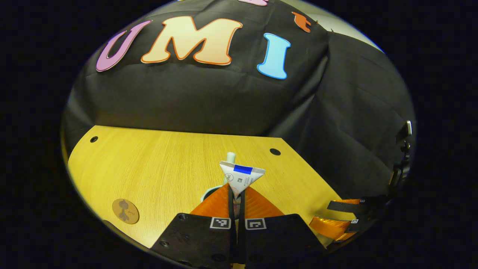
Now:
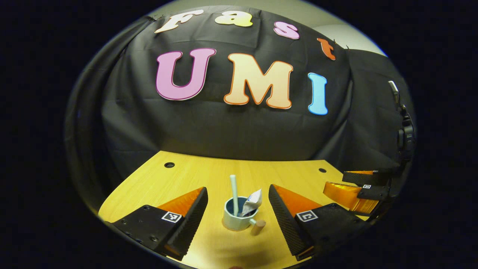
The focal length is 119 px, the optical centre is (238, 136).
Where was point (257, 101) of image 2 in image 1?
[181, 56]
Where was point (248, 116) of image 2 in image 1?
[168, 74]
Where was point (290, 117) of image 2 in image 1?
[229, 75]
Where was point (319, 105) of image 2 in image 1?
[274, 66]
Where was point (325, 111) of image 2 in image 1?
[282, 75]
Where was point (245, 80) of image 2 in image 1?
[171, 37]
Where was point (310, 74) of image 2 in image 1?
[267, 34]
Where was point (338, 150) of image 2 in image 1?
[301, 128]
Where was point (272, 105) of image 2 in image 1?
[201, 60]
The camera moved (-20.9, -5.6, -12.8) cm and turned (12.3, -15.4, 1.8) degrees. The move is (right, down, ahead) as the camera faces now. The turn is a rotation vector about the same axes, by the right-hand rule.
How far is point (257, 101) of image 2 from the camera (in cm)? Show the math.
In image 1: (181, 56)
Lens distortion: too large to triangulate
Depth: about 54.5 cm
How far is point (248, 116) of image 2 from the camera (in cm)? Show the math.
In image 1: (168, 74)
Lens distortion: too large to triangulate
Depth: about 56.9 cm
